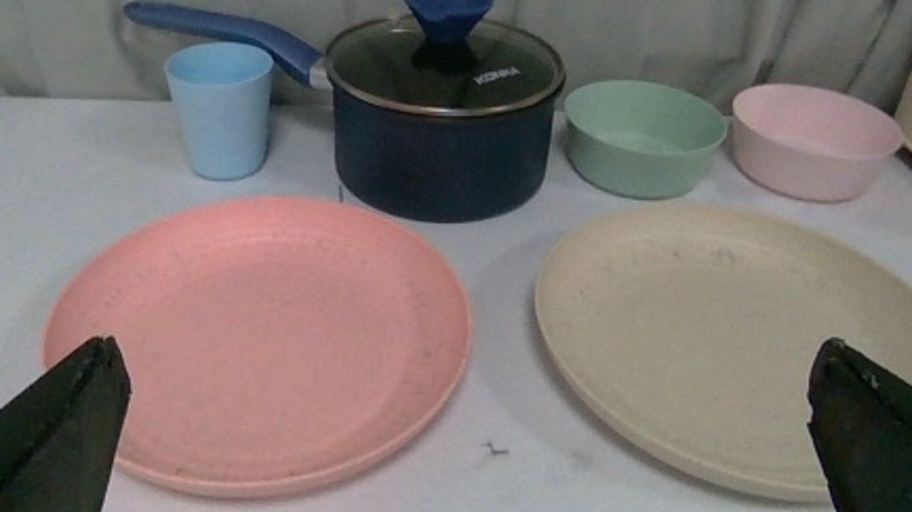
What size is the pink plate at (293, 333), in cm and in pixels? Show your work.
Physical span ≈ 22.4 cm
Opposite edges: (45, 347), (468, 347)
Span in the image = 468 − 45 = 423 px
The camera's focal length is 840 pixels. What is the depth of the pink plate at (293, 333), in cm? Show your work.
Depth = focal length × physical span ÷ span in the image = 840 × 22.4 ÷ 423 = 44.5 cm
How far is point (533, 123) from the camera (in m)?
0.56
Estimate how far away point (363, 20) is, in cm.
66.0
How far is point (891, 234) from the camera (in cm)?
58.0
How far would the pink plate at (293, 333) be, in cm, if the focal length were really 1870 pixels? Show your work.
Depth = focal length × physical span ÷ span in the image = 1870 × 22.4 ÷ 423 = 99.0 cm
